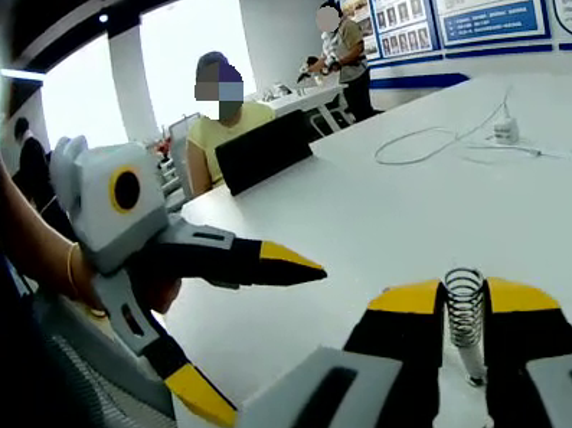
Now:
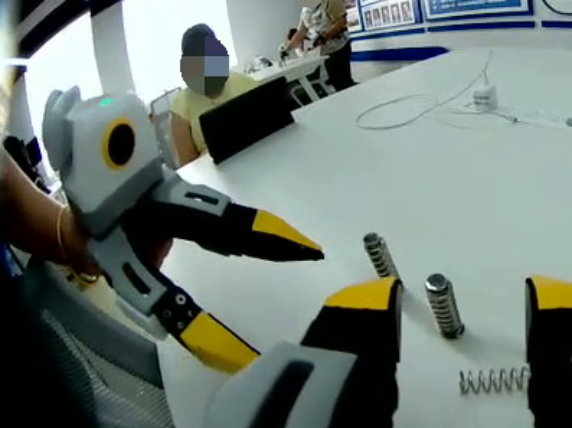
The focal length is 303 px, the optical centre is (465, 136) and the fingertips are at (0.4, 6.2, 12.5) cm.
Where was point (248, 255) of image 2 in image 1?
[259, 284]
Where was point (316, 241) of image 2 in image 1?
[319, 263]
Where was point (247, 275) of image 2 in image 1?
[262, 310]
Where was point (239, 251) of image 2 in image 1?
[249, 282]
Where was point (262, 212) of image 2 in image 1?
[269, 243]
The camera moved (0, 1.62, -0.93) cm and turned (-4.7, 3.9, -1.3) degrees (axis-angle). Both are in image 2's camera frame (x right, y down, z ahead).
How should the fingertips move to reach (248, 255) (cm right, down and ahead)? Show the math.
In image 1: (259, 284)
Lens distortion: too large to triangulate
Estimated depth ≈ 13.8 cm
Right of the camera ≈ -13.0 cm
Down from the camera ≈ 7.2 cm
From the fingertips = (right, down, depth) − fingertips = (-13.0, 7.2, 13.8) − (0.4, 6.2, 12.5) = (-13.4, 1.0, 1.3) cm
Between the fingers? no
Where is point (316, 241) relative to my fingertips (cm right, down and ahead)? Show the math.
In image 1: (319, 263)
Lens distortion: too large to triangulate
Estimated depth ≈ 26.8 cm
Right of the camera ≈ -15.1 cm
Down from the camera ≈ 10.6 cm
From the fingertips = (right, down, depth) − fingertips = (-15.1, 10.6, 26.8) − (0.4, 6.2, 12.5) = (-15.5, 4.4, 14.3) cm
Between the fingers? no
